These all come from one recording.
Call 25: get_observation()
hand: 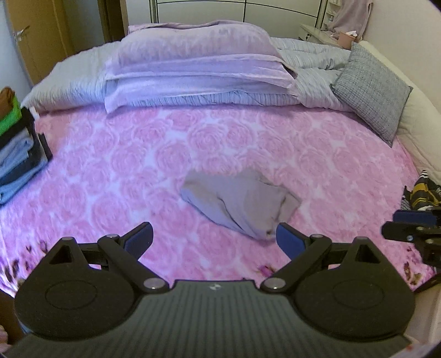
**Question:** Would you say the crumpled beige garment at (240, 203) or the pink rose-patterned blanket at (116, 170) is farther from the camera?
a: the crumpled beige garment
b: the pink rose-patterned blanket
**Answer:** b

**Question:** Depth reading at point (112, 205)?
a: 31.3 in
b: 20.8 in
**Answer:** b

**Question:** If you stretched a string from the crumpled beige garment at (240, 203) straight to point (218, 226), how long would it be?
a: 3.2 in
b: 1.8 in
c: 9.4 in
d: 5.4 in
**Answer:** a

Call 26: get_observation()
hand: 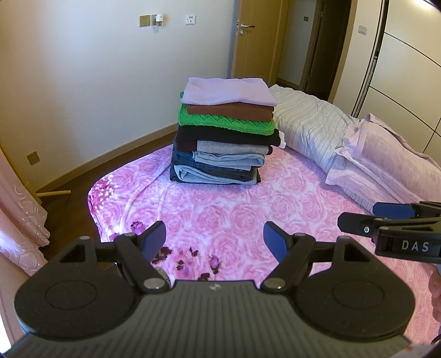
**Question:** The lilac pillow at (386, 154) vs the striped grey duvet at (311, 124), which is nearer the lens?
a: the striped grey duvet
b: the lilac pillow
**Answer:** b

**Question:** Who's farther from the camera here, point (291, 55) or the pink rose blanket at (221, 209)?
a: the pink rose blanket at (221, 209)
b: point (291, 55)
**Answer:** b

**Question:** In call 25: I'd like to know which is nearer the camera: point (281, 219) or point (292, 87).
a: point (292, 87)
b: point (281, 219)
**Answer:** b

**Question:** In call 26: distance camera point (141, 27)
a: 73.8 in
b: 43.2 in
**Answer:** b

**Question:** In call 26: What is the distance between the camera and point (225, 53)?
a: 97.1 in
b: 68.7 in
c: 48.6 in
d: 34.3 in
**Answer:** b

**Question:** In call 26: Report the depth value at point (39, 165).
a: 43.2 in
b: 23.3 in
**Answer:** a

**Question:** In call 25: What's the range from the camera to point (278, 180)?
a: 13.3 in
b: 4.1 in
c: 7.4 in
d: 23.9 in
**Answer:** d

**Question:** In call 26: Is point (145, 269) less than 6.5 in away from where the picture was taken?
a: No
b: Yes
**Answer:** b

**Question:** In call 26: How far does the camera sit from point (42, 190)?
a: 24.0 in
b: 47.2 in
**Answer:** b

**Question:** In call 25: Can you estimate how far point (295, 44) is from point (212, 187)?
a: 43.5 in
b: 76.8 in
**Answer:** a

